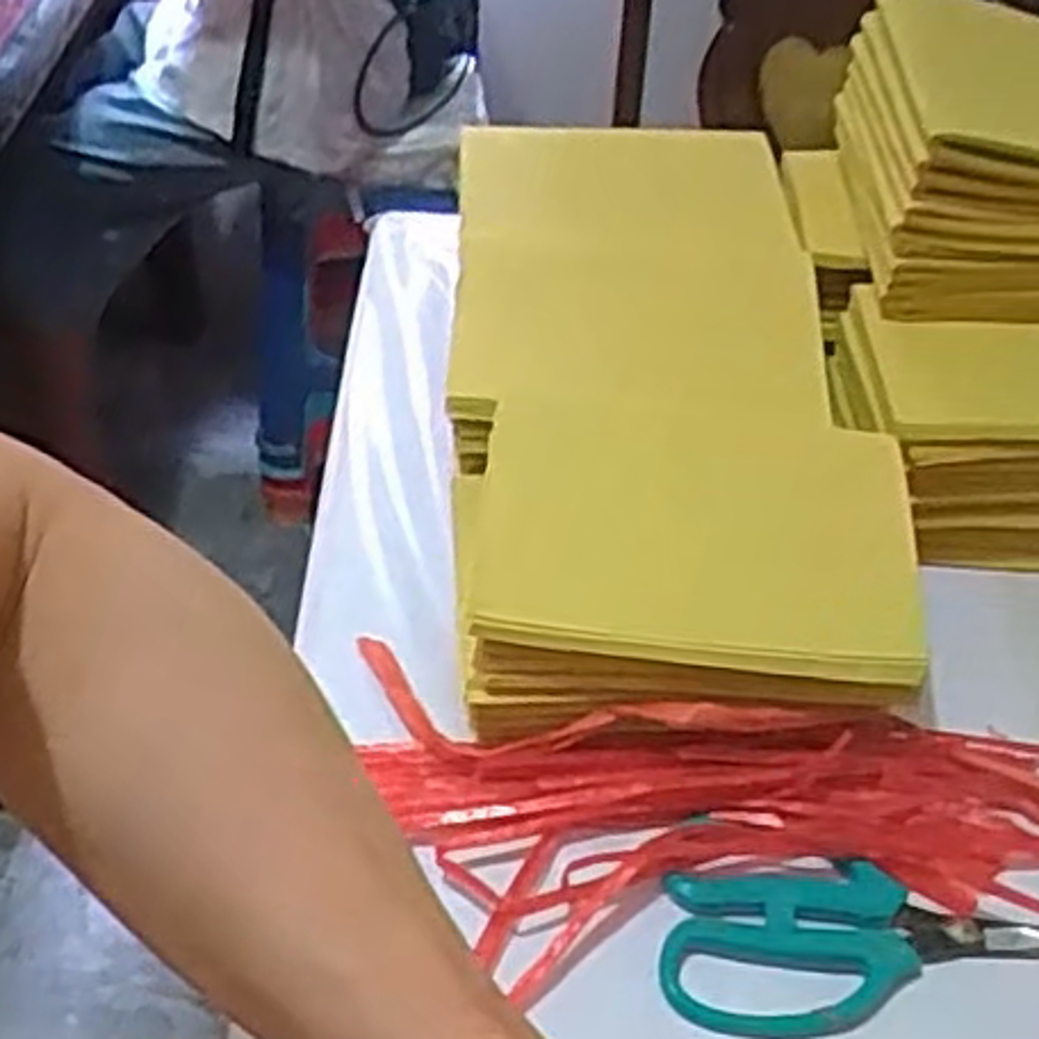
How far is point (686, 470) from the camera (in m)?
0.569
